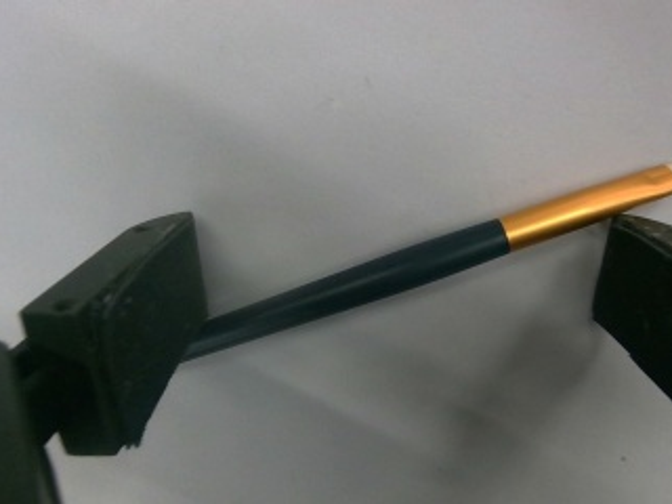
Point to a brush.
(425, 261)
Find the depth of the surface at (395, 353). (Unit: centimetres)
9.8 cm
